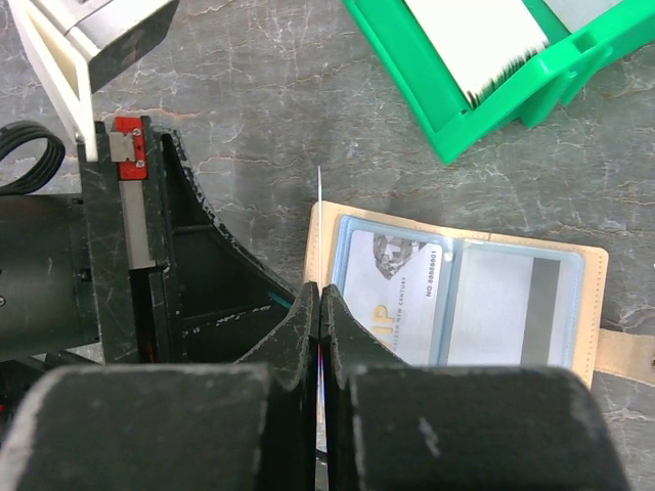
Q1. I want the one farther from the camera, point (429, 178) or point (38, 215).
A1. point (429, 178)

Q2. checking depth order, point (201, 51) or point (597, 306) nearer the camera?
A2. point (597, 306)

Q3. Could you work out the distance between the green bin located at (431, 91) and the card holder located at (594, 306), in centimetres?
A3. 13.7

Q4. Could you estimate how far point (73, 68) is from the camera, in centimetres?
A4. 12.0

